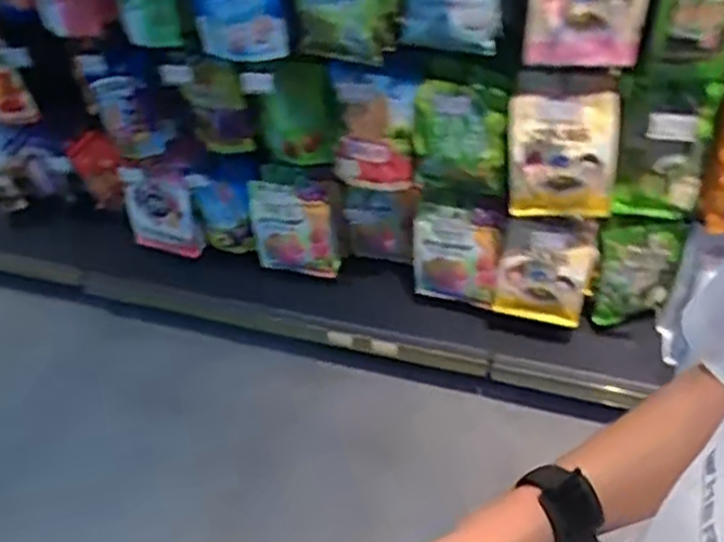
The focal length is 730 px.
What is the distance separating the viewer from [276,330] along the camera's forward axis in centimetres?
193.0

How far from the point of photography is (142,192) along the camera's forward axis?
1834mm

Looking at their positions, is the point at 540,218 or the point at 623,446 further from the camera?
the point at 540,218

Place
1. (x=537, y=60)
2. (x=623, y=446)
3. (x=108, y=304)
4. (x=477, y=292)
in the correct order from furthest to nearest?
(x=108, y=304), (x=477, y=292), (x=537, y=60), (x=623, y=446)

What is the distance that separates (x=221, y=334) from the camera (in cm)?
200.1

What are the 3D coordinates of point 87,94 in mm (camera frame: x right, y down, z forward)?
(-651, -417, 1733)

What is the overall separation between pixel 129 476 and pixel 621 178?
153.4cm

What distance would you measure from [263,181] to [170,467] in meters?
0.847

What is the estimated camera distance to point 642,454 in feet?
1.518

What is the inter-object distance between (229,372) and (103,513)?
0.579m

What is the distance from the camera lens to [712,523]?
0.963 ft

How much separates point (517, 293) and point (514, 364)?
22.4 centimetres

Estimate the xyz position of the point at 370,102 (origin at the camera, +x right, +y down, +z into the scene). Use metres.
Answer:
(0.016, -0.336, 1.460)

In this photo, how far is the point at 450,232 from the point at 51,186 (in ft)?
3.870

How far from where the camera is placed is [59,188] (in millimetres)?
2065

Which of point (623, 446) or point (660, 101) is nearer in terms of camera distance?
point (623, 446)

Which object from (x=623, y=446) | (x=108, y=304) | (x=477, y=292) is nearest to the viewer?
(x=623, y=446)

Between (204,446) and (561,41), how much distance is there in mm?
1356

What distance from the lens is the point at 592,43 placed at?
4.215 feet

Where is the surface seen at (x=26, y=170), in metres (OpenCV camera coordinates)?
(-0.953, -0.285, 2.079)

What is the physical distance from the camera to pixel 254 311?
1945mm

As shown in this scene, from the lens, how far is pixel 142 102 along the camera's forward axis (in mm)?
1620

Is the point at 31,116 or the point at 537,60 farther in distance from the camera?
the point at 31,116
